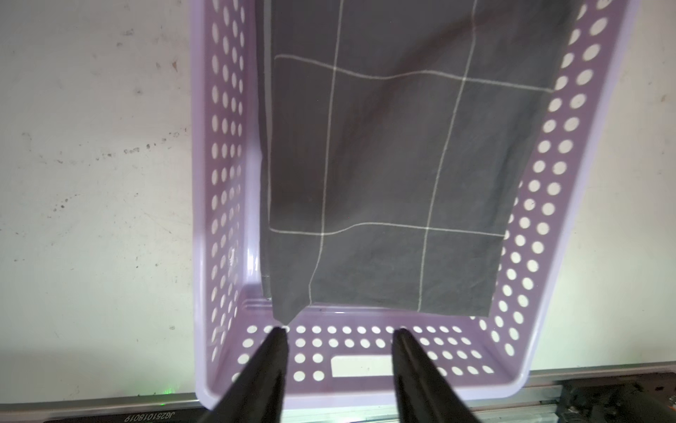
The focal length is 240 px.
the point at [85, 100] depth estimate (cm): 18.0
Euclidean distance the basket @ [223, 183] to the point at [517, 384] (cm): 26.6
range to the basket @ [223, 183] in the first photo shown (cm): 15.0
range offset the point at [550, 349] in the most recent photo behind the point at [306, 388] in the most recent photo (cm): 12.9
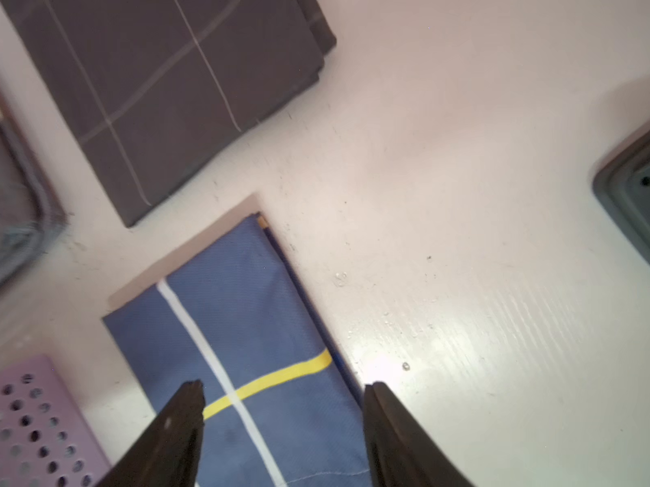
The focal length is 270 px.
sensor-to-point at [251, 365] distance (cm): 21.3
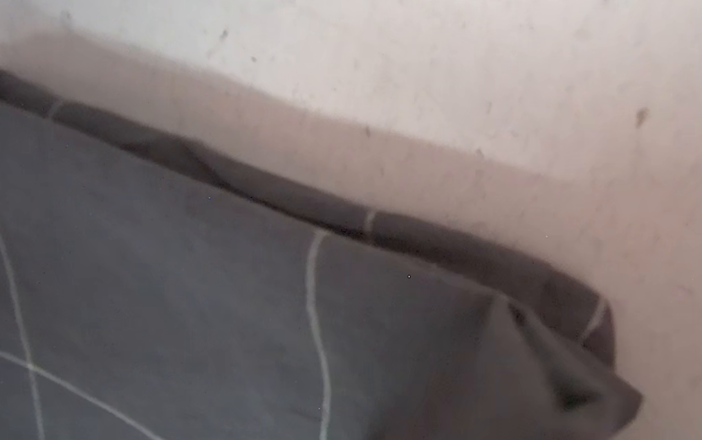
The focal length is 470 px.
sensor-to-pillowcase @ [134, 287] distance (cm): 11.3
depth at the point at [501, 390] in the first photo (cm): 19.1
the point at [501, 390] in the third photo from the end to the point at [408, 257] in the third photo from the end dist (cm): 12.9
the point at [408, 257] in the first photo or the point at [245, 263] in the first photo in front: point at [408, 257] in the first photo
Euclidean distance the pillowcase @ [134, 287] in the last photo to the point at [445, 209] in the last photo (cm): 7.0
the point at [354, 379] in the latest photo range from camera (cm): 8.9
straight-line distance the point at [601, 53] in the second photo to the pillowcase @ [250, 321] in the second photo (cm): 26.2
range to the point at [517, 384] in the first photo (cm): 19.1
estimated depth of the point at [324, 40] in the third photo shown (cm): 9.1
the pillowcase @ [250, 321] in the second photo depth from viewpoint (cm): 20.8
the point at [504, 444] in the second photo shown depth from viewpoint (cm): 20.2
